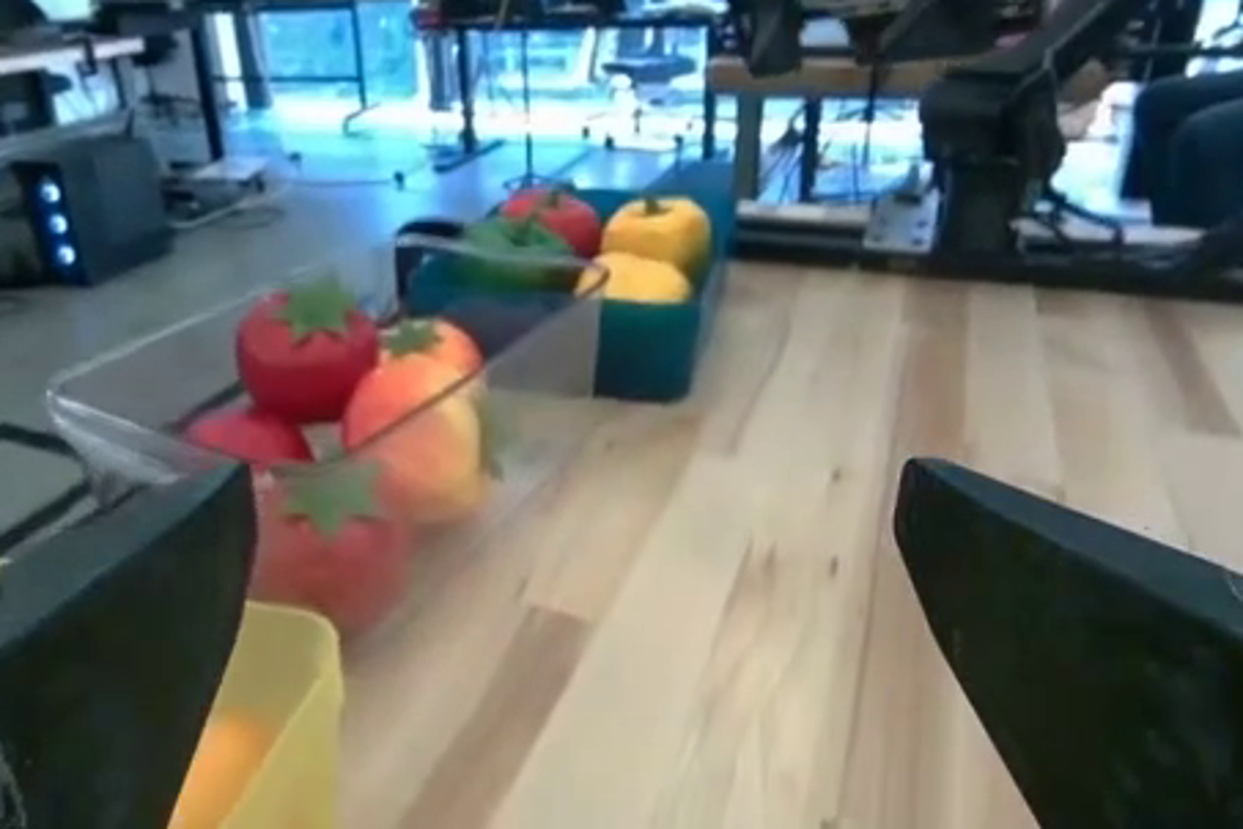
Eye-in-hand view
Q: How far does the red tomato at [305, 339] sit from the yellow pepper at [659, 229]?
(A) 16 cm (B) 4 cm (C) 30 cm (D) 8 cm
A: C
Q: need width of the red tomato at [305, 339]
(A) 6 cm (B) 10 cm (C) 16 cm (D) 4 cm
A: A
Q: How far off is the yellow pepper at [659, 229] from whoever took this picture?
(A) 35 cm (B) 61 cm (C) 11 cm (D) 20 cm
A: B
